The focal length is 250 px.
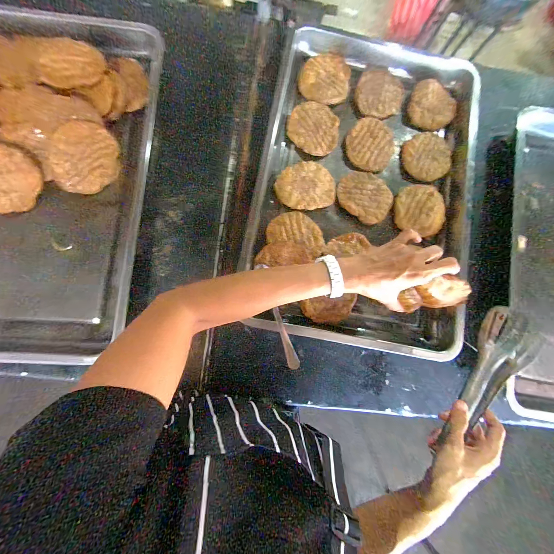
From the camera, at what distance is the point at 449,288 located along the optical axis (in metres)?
0.33

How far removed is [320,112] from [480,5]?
5.141 ft

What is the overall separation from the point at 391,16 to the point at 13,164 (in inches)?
105.83

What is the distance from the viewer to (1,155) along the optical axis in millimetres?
388

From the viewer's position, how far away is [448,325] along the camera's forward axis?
16.83 inches

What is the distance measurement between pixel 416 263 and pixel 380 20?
105.74 inches

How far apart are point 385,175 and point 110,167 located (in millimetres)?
508

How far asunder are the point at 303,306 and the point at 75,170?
0.45 meters

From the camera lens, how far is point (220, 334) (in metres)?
0.45

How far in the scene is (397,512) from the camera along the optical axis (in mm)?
328

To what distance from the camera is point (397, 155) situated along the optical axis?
49.8 cm

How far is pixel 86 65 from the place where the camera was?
41.5cm

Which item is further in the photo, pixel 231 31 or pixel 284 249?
pixel 231 31

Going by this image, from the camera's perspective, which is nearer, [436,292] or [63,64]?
[436,292]

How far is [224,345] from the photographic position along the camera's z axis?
45.1 centimetres

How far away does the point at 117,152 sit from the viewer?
0.44 metres

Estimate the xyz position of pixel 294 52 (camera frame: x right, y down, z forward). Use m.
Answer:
(0.033, -0.424, 0.471)

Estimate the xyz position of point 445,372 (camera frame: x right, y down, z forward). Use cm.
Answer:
(31.3, 17.7, 46.3)

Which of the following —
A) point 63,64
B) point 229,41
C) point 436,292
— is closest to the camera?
point 436,292

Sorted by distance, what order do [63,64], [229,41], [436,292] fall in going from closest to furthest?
[436,292], [63,64], [229,41]

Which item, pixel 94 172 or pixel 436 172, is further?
pixel 436 172

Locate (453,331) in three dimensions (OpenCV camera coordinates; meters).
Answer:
(0.299, 0.092, 0.422)

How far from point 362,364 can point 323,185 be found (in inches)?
13.52
